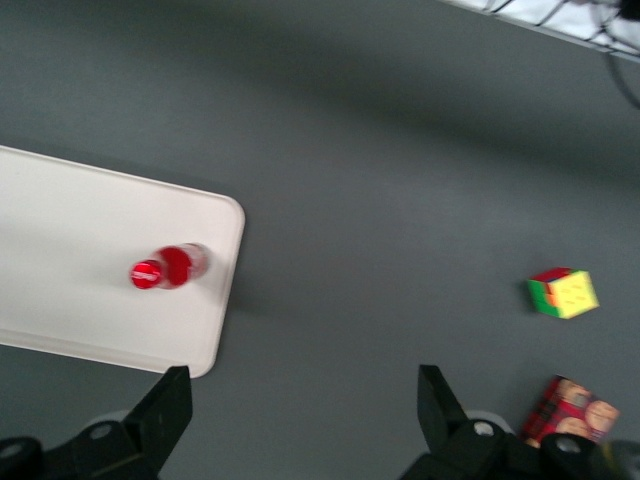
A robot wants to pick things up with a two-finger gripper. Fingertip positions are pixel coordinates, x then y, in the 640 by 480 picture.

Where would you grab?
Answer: [[130, 247], [184, 297]]

